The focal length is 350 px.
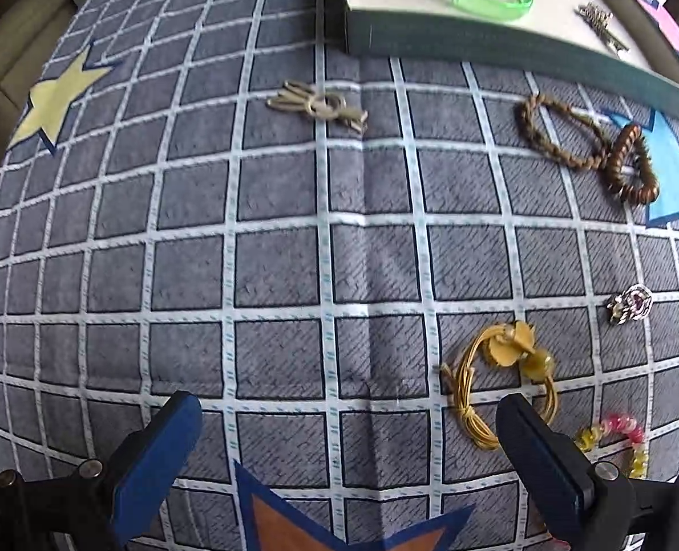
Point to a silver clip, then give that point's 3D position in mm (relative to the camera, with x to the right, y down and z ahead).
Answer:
(319, 106), at (-10, -87, 167)

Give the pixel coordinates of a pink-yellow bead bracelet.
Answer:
[616, 440]

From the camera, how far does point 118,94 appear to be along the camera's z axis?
0.183 meters

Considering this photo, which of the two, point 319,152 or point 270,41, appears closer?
point 319,152

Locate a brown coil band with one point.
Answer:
(628, 166)

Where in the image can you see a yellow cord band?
[497, 382]

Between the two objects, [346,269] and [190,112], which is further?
[190,112]

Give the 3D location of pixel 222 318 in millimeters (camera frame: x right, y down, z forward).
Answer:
(-51, 18, 147)

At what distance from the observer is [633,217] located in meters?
0.151

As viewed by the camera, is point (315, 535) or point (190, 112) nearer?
point (315, 535)

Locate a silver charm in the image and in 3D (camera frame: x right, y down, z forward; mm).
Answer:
[628, 302], at (150, 12, 137)

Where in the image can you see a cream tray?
(389, 37)

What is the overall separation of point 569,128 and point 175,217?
0.226m

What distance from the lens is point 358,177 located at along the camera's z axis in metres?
0.159

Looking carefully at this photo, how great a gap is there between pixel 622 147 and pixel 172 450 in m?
0.255

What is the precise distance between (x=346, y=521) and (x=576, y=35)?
35.6 cm

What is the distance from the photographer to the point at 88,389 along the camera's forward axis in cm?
14.1

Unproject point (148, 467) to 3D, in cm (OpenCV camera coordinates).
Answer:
(-4.9, 4.8, 7.0)

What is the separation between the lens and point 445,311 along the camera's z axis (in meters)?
0.144

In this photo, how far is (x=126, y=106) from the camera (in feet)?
0.589

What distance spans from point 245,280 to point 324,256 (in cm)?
3.6

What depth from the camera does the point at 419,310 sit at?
0.144 meters

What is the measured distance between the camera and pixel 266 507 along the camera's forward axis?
128 millimetres
